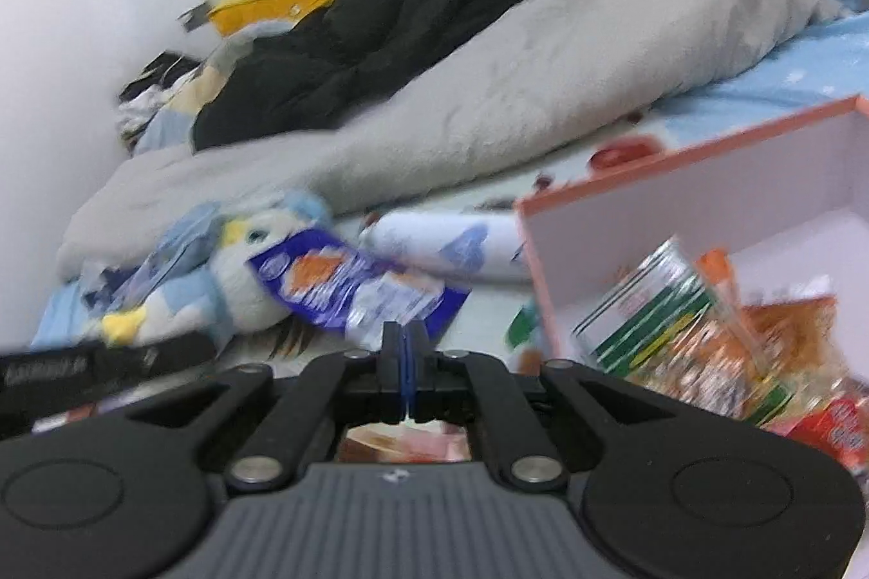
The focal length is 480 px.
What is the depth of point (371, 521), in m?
0.047
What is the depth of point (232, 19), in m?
1.636
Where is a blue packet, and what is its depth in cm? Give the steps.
Location: (345, 291)
Edge pixels: (259, 253), (443, 330)
Size in the image = √((443 − 259)² + (330 − 253)²) = 199 px
Physical size ≈ 18.2 cm
Distance = focal length × physical size ÷ size in the image = 480 × 18.2 ÷ 199 = 43.9 cm
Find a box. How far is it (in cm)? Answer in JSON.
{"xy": [803, 195], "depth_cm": 30.2}
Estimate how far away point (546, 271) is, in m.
0.343
